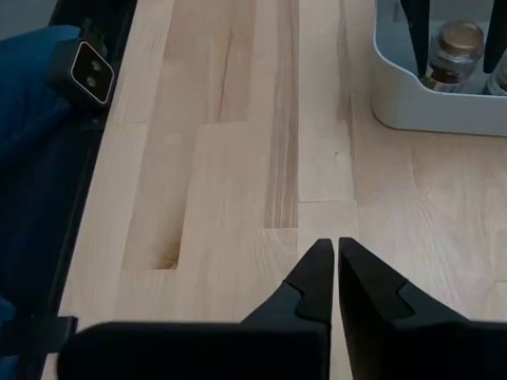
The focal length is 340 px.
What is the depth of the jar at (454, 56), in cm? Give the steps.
Physical size ≈ 3.4 cm
Edge pixels: (430, 50), (476, 62)
Apparent size = √((476 - 430)² + (62 - 50)²) = 48 px
Distance from the camera = focal length · physical size / apparent size = 340 · 3.4 / 48 = 24.1 cm
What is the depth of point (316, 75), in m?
0.321
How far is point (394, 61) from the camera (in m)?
0.318
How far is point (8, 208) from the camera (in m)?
0.301
